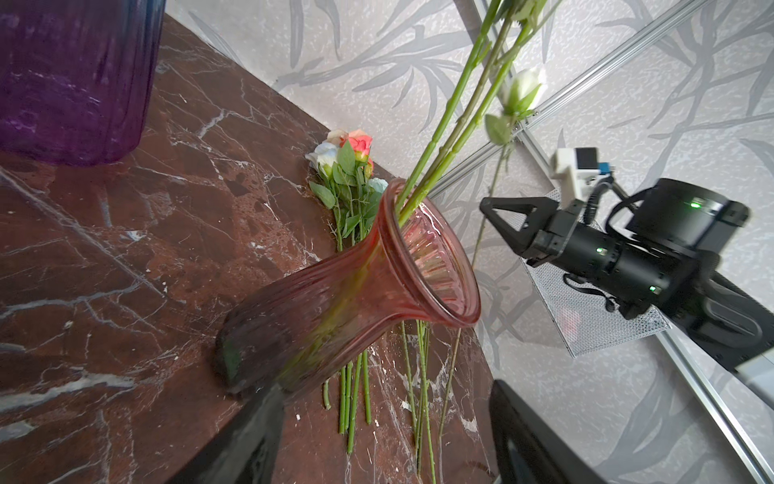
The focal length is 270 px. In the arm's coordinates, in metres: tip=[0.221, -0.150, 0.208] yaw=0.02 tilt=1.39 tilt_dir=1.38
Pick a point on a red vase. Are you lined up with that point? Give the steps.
Red vase: at (304, 325)
Spot straight below the gripper: (154, 479)
Gap right in the picture ≈ 0.018 m
Gap up in the picture ≈ 0.073 m
Picture right, in the arm's axes = (cos(yaw), sin(yaw)) = (cos(0.02), sin(0.02)) = (1.000, 0.020)
Picture up, in the arm's axes = (-sin(yaw), cos(yaw)) = (-0.020, 1.000)
Move = gap right × picture right + gap up × picture up = 0.018 × (1.000, 0.020) + 0.073 × (-0.020, 1.000) = (0.017, 0.073) m
Goal = tip + move = (0.221, -0.150) + (0.017, 0.073) = (0.238, -0.077) m
Length of the move = √(0.017² + 0.073²) = 0.075 m
Lined up (within 0.02 m)? 0.075 ≥ 0.02, so no
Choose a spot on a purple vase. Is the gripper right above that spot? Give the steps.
Purple vase: at (79, 49)
Spot straight below the gripper: (154, 479)
Gap right in the picture ≈ -0.178 m
Gap up in the picture ≈ 0.171 m
Picture right, in the arm's axes = (cos(yaw), sin(yaw)) = (cos(0.02), sin(0.02)) = (1.000, 0.020)
Picture up, in the arm's axes = (-sin(yaw), cos(yaw)) = (-0.020, 1.000)
Move = gap right × picture right + gap up × picture up = -0.178 × (1.000, 0.020) + 0.171 × (-0.020, 1.000) = (-0.181, 0.167) m
Goal = tip + move = (0.221, -0.150) + (-0.181, 0.167) = (0.040, 0.017) m
Length of the move = √((-0.181)² + 0.167²) = 0.246 m
Lined up (within 0.02 m)? 0.246 ≥ 0.02, so no
